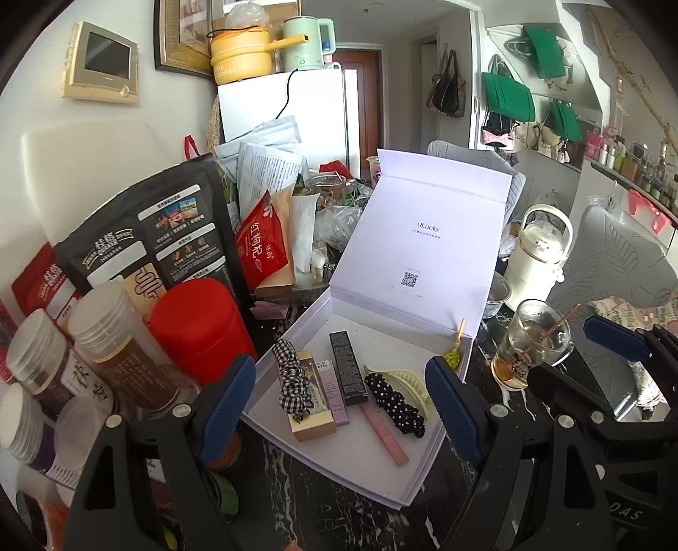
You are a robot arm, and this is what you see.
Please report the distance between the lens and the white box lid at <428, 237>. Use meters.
approximately 0.364 meters
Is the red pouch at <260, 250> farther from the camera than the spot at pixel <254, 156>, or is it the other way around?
the spot at pixel <254, 156>
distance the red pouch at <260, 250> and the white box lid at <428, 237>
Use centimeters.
approximately 25.2 centimeters
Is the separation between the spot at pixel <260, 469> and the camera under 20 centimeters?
nope
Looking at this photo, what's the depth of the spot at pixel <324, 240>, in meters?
approximately 0.419 meters
